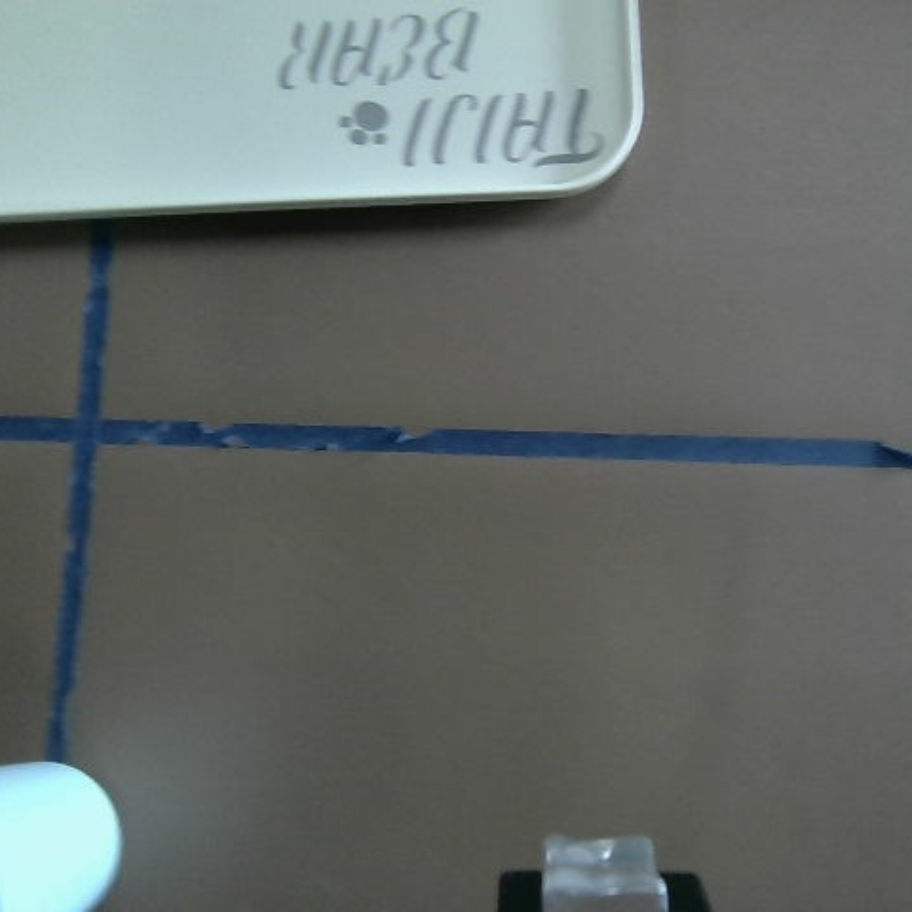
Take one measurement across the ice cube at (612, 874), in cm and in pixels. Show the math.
True span ≈ 2.1 cm
Edge pixels: (542, 874), (660, 874)
Apparent span = 660 - 542 = 118 px
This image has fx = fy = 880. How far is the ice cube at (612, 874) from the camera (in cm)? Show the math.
Distance from the camera = focal length × true span / apparent span = 880 × 2.1 / 118 = 15.7 cm
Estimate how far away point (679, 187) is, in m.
0.340
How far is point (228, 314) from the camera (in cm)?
34.8
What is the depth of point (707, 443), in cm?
32.7
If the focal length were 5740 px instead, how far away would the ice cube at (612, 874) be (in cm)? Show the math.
Distance from the camera = focal length × true span / apparent span = 5740 × 2.1 / 118 = 102.2 cm
